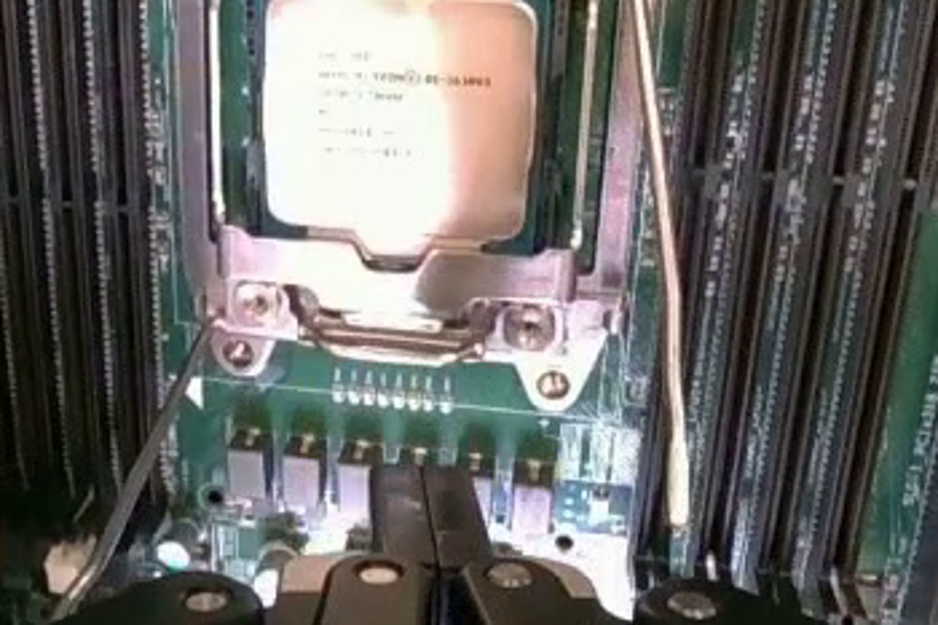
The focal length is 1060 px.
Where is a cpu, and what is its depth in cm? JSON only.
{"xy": [400, 114], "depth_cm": 16.7}
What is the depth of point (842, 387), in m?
0.172
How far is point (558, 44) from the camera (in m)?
0.162
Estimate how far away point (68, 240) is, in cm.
19.1
